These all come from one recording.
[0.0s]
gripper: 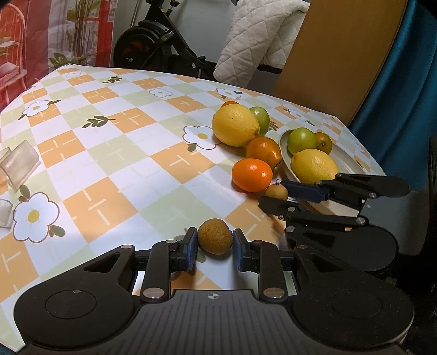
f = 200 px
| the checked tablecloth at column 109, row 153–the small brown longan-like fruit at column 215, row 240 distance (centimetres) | 15.7 |
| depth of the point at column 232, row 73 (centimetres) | 75.8 |
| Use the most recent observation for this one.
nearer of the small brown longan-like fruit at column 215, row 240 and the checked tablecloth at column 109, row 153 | small brown longan-like fruit |
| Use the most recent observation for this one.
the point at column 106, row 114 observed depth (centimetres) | 25.9 |
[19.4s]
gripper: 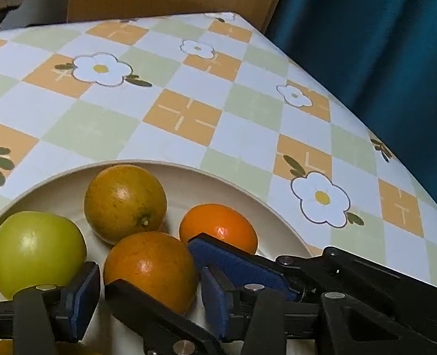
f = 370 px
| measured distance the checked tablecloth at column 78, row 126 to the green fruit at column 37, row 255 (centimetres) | 13.9 |
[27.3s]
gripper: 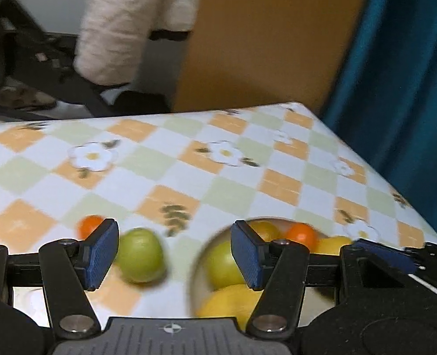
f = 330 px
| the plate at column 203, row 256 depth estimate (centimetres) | 28.5 |
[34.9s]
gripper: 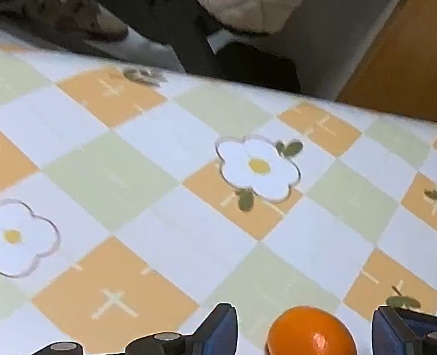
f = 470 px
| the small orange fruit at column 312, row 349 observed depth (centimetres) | 18.0 |
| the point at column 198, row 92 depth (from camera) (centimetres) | 32.8 |
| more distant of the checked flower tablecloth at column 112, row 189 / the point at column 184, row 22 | point at column 184, row 22 |
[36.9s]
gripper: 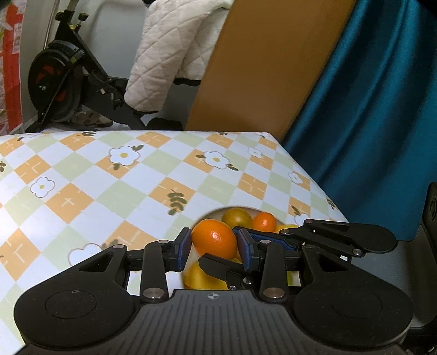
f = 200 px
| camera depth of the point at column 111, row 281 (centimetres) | 6.1 |
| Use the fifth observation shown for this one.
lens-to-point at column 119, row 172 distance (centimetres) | 30.0 |
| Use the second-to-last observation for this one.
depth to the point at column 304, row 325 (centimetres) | 18.6 |
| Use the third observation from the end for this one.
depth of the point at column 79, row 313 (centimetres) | 6.1 |
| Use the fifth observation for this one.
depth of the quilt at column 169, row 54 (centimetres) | 56.1 |
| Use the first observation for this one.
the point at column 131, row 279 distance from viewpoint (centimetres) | 8.3 |
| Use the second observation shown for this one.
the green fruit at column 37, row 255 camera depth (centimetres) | 13.7 |
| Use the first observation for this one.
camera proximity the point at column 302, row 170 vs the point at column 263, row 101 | point at column 302, row 170 |
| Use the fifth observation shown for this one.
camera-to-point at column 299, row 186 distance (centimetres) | 44.4 |
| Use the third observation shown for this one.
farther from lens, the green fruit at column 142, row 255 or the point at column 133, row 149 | point at column 133, row 149 |
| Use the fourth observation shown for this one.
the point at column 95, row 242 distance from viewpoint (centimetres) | 21.8 |
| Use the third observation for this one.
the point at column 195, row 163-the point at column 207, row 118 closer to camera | point at column 195, row 163 |
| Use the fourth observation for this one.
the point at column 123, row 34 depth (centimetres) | 119.9 |
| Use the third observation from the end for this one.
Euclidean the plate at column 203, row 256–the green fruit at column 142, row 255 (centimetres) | 5.7 |
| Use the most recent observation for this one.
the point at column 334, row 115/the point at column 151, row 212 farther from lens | point at column 334, row 115 |
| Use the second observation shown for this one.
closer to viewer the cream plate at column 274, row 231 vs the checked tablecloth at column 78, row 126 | cream plate |
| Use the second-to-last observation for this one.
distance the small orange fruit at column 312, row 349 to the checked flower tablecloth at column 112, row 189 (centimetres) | 13.0 |
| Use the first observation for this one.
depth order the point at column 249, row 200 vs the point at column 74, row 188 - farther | point at column 249, row 200 |
